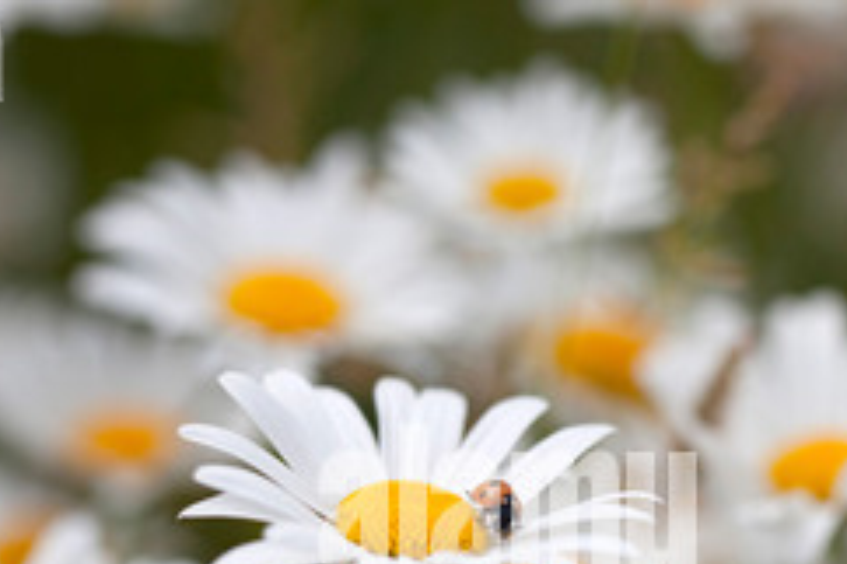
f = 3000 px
If I'm looking through this camera, how far away is the daisy flower head at pixel (400, 492)?
A. 32.0 cm B. 75.0 cm C. 49.0 cm
A.
